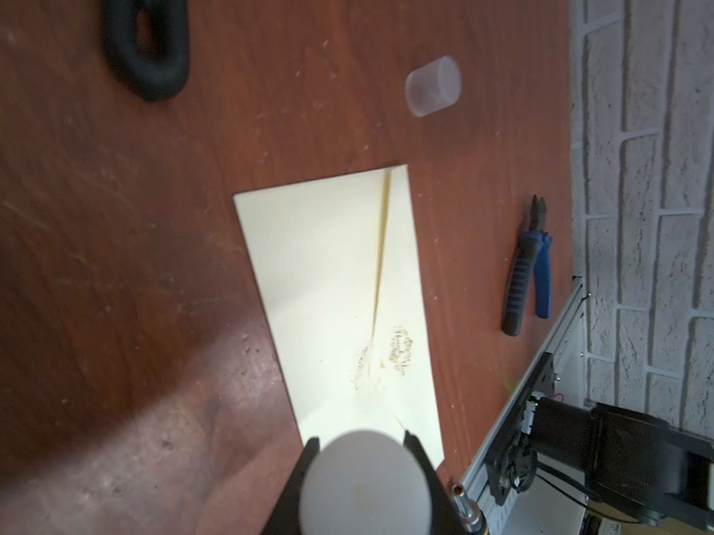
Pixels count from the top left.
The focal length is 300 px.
i need the depth for the point at <634, 95>
Report lengths in meters. Leave out the unit.
0.429
Tell me if the point at <182, 328> is beyond 0.3 m from the camera.
No
How far from the camera would you say the point at <606, 21> is, in meters? Leave out the unit.
0.425
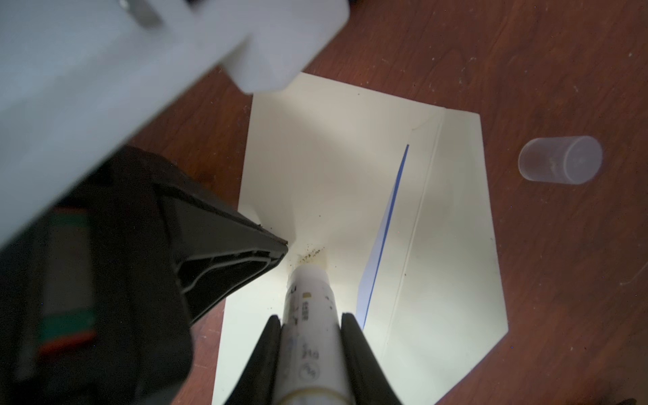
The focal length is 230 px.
i need the depth for the point at <357, 334>
Report lengths in meters. Leave out the unit.
0.076
Tell me if the point at <321, 233> is beyond 0.3 m from the camera.
No
How far from the camera would you say the point at <437, 205> is, in meters? Leave out the unit.
0.146
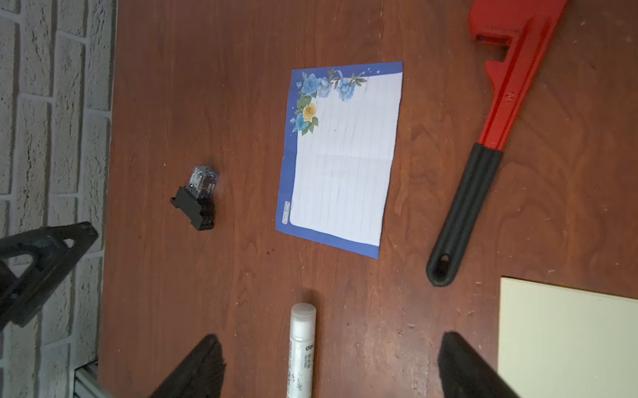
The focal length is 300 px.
i need the depth for the point at <619, 103>
Report lengths in meters. Leave out the unit.
0.185
Tell me if the point at <510, 284> is beyond 0.3 m from the camera.
No
How far from the camera would you say the point at <226, 388> is, in meters? Leave out the unit.
0.397
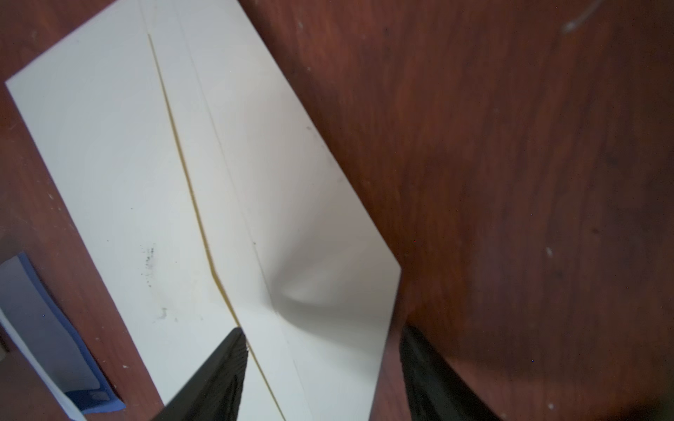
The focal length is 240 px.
i need the depth for the point at <281, 207>
Report lengths in meters. Leave out the unit.
0.092
Tell me if the point at <502, 214> is beyond 0.1 m from the camera.
No
How far from the camera would you say the point at <193, 55> is, in meters? Leave out the unit.
0.086
